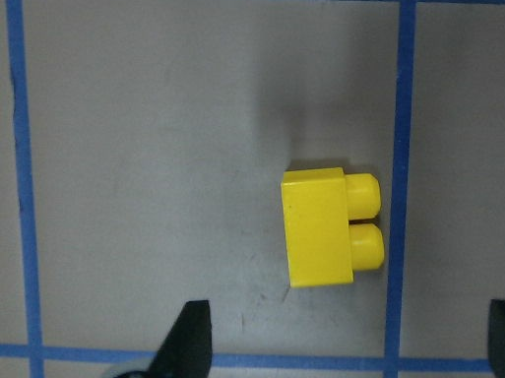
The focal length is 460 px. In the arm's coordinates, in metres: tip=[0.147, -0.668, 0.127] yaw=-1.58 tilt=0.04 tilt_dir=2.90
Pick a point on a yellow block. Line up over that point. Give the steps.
Yellow block: at (327, 247)
Spot straight below the gripper: (341, 219)
Gap right in the picture ≈ -0.008 m
Gap up in the picture ≈ -0.017 m
Picture right, in the arm's axes = (cos(yaw), sin(yaw)) = (cos(-1.58), sin(-1.58)) = (-0.009, -1.000)
Picture up, in the arm's axes = (-sin(yaw), cos(yaw)) = (1.000, -0.009)
Move = gap right · picture right + gap up · picture up = -0.008 · (-0.009, -1.000) + (-0.017) · (1.000, -0.009) = (-0.017, 0.008) m
New position = tip + move = (0.147, -0.668) + (-0.017, 0.008) = (0.130, -0.660) m
Length of the move = √((-0.017)² + 0.008²) = 0.019 m
Already lined up (within 0.02 m)? 0.019 < 0.02, so yes
